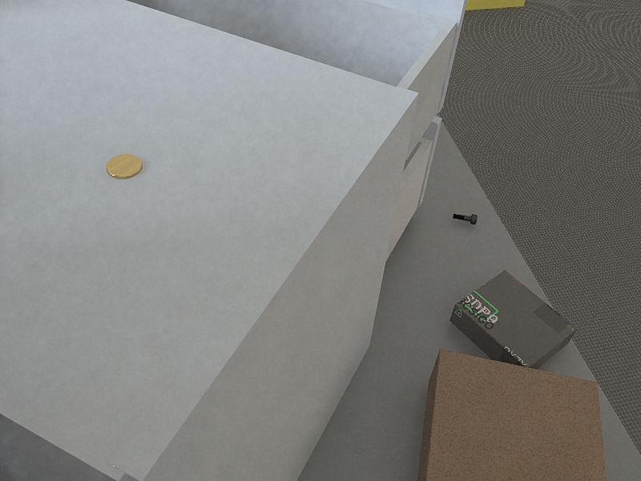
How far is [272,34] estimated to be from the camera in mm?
622

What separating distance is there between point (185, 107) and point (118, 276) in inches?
5.04

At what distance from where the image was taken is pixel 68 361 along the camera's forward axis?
0.253 meters

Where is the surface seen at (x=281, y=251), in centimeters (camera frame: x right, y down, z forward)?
(-1.8, 0.5, 29.7)

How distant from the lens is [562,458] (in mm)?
474

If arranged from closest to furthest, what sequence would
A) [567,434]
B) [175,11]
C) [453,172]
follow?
[567,434] → [175,11] → [453,172]

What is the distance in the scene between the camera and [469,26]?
8.880ft

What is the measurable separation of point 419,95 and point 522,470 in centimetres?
29.6

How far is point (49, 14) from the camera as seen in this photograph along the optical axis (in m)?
0.434

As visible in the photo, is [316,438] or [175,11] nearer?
[316,438]

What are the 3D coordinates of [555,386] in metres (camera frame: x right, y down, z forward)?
(0.191, 0.118, 0.516)

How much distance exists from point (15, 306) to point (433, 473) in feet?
1.043

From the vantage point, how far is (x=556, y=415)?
1.633ft

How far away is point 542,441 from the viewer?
1.582 feet

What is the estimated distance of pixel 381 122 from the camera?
0.370 meters

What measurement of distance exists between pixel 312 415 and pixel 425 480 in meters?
0.095

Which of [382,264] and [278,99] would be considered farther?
[382,264]

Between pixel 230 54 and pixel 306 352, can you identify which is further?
pixel 230 54

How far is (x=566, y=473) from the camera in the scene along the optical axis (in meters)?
0.466

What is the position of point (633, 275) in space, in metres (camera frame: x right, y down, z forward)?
(0.882, 0.098, 1.791)

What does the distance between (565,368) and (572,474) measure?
14.4cm

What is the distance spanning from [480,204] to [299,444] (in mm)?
393

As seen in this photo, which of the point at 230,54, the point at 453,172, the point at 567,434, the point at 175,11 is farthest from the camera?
the point at 453,172
